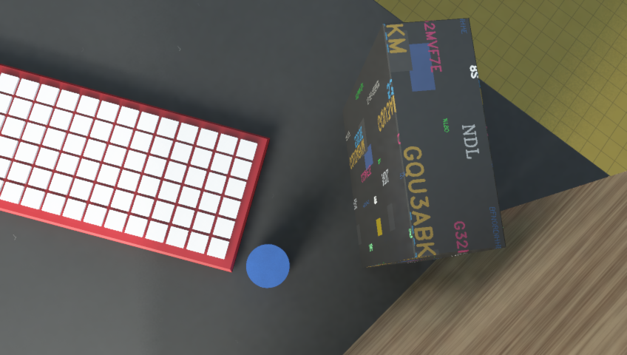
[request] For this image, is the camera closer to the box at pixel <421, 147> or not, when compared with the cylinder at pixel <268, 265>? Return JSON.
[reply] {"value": true}
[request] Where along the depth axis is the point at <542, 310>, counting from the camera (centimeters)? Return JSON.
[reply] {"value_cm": 28.2}
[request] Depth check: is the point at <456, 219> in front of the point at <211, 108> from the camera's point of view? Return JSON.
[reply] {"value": true}
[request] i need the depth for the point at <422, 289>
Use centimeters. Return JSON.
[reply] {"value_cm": 52.5}
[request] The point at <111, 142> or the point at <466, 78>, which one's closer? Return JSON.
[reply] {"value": "point at <466, 78>"}
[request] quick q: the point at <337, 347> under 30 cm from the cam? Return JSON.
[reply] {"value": false}
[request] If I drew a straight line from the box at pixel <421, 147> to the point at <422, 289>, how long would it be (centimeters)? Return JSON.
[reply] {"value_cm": 17.7}
